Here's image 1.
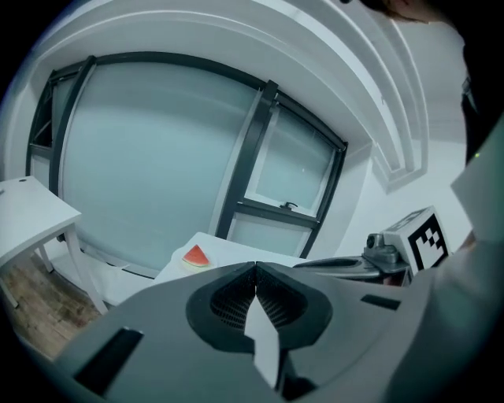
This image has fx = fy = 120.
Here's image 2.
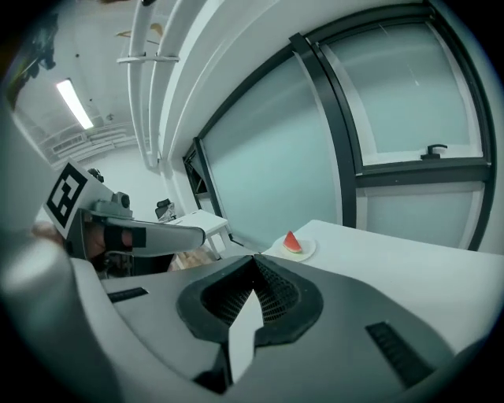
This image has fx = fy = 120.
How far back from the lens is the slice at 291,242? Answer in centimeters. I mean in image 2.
37.0 cm or so.
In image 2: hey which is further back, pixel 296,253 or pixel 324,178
That's pixel 324,178.
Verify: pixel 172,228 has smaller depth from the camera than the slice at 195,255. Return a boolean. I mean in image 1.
False
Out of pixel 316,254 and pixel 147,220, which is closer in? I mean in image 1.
Pixel 147,220, it seems.
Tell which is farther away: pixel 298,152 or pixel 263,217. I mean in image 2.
That's pixel 263,217.
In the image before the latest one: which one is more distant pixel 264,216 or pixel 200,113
The farther one is pixel 264,216.
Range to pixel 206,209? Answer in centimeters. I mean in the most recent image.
224.3 cm, roughly.
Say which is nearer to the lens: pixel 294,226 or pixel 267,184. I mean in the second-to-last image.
Pixel 267,184 is in front.
